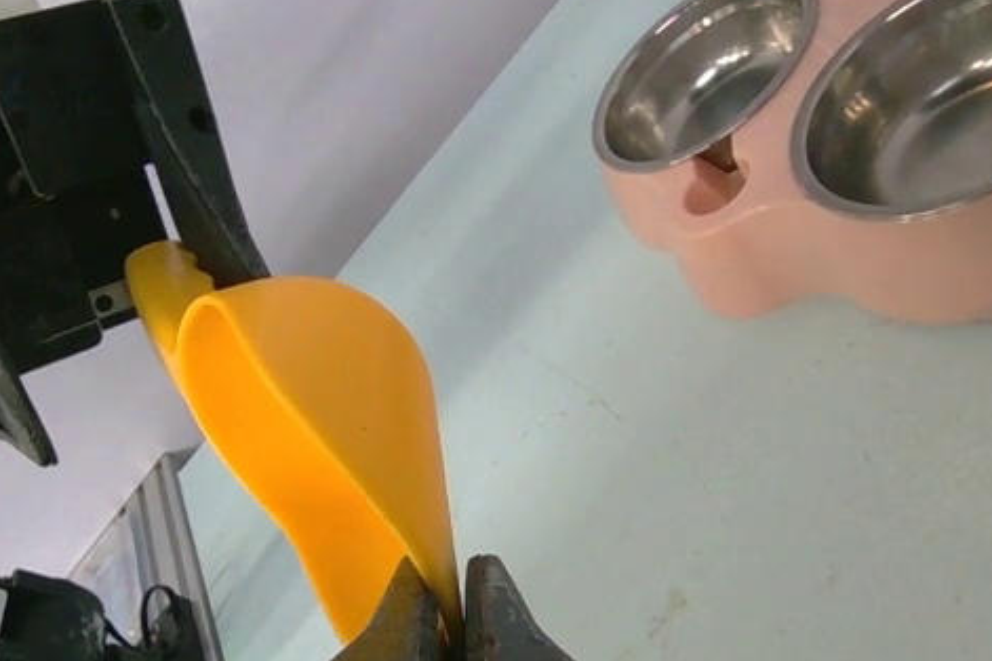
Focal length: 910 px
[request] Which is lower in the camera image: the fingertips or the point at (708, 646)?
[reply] The point at (708, 646).
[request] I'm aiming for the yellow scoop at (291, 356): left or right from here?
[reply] Left.
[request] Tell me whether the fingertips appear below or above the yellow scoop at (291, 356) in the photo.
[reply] Below.
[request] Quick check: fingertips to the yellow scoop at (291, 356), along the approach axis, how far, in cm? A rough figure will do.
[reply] 4 cm.
